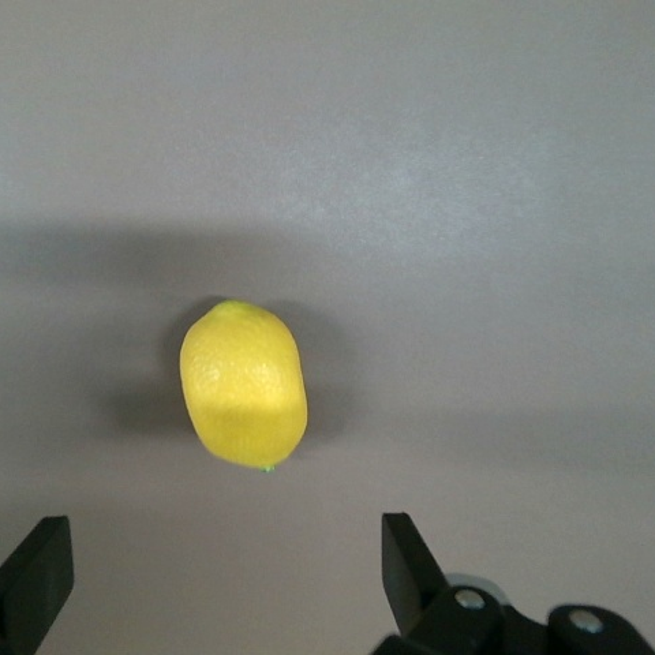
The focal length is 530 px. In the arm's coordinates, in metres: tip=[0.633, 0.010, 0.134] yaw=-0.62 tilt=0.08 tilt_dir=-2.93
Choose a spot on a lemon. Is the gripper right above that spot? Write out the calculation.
Lemon: at (243, 384)
Going straight down, the gripper lands at: (247, 425)
Gap right in the picture ≈ -0.002 m
Gap up in the picture ≈ 0.020 m
Picture right, in the arm's axes = (cos(yaw), sin(yaw)) = (cos(-0.62), sin(-0.62)) = (0.814, -0.581)
Picture up, in the arm's axes = (-sin(yaw), cos(yaw)) = (0.581, 0.814)
Move = gap right · picture right + gap up · picture up = -0.002 · (0.814, -0.581) + 0.020 · (0.581, 0.814) = (0.010, 0.017) m
New position = tip + move = (0.633, 0.010) + (0.010, 0.017) = (0.643, 0.027) m
Length of the move = √(0.010² + 0.017²) = 0.01972 m
Lined up (within 0.02 m)? 0.01972 < 0.02, so yes
